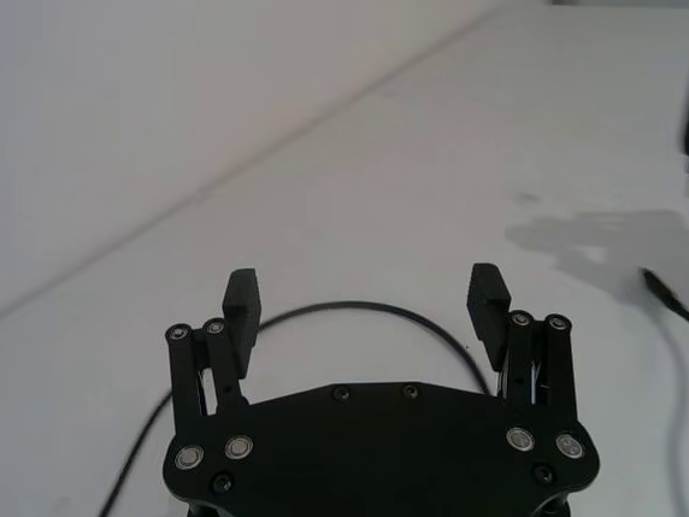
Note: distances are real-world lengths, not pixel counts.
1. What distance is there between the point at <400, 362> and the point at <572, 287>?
roughly 5.0 inches
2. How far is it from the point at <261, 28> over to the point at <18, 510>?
roughly 18.9 inches
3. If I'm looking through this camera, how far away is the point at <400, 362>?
roughly 12.0 inches
